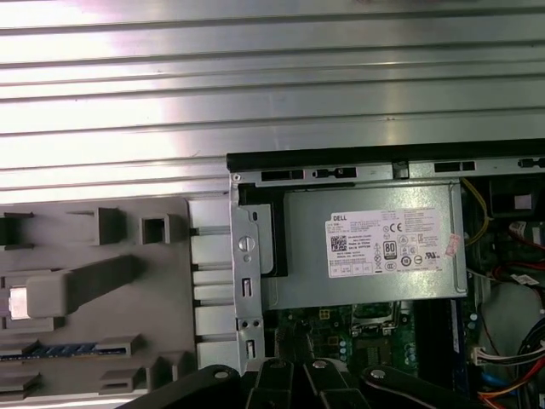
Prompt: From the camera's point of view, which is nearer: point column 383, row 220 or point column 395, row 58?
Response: Point column 383, row 220

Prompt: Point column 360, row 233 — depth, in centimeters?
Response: 22.4 centimeters

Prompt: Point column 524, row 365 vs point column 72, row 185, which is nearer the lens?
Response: Point column 524, row 365

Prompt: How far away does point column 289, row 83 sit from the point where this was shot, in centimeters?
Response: 38.8 centimeters

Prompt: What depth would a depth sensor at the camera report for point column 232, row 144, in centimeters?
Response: 38.4 centimeters

